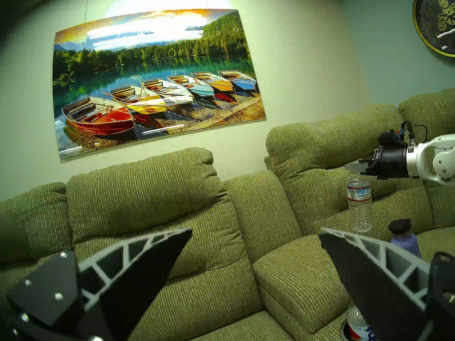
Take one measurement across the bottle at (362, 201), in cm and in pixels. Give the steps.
Actual size ≈ 5.9 cm
Opposite edges: (348, 203), (371, 201)
Apparent size = sqrt((371 - 348)^2 + (203 - 201)^2) = 23 px
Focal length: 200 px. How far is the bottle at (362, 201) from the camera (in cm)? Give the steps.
Depth = focal length * actual size / apparent size = 200 * 5.9 / 23 = 51.3 cm
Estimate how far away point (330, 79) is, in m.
1.513
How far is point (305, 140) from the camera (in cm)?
90.7
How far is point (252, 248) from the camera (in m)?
0.814
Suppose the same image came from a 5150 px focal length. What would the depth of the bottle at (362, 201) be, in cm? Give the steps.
Depth = focal length * actual size / apparent size = 5150 * 5.9 / 23 = 1321.1 cm
